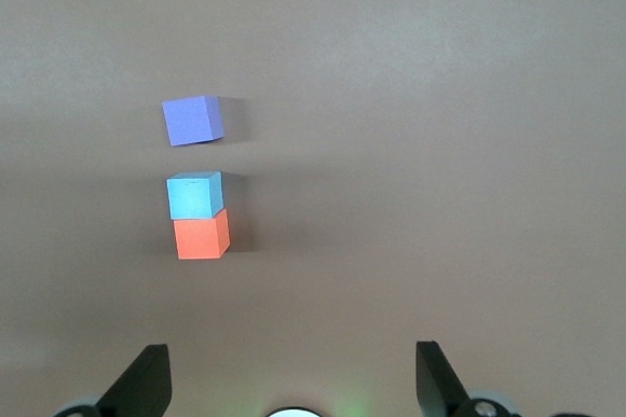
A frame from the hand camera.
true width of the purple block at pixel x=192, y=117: 7.4 cm
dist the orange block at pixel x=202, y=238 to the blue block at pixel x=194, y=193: 6.7 cm
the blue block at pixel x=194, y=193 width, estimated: 7.5 cm
